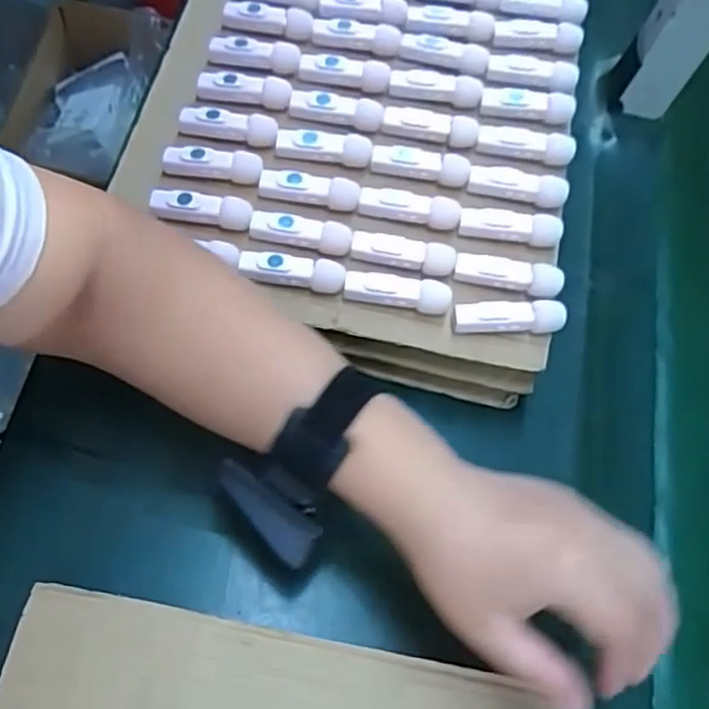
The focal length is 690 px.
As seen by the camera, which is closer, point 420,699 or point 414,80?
point 420,699

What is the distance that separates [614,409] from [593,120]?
10.21 inches

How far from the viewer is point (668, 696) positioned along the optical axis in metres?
0.395

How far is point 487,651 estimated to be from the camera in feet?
1.005

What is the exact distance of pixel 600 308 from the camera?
1.729ft

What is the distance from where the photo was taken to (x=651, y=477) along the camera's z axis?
0.456 metres

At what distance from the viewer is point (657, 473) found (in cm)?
45.8

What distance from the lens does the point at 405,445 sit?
1.097 feet

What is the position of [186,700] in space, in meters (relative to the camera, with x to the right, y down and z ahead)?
(-0.086, 0.177, 0.324)

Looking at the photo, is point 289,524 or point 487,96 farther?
point 487,96

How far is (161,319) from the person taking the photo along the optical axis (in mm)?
330

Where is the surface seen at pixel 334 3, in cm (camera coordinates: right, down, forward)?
(-1.9, -25.5, 56.9)

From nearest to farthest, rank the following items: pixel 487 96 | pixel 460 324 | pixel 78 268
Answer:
pixel 78 268 < pixel 460 324 < pixel 487 96

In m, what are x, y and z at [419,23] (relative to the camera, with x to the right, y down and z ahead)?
(0.045, -0.241, 0.574)

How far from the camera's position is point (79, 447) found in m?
0.404

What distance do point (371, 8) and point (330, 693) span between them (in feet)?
1.594

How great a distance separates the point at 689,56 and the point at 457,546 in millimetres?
442

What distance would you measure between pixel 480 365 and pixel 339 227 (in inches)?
4.87

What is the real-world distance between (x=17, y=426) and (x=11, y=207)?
0.559ft

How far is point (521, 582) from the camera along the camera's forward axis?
0.974ft

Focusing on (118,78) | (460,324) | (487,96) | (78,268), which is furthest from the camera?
(118,78)

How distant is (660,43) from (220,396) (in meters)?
0.439
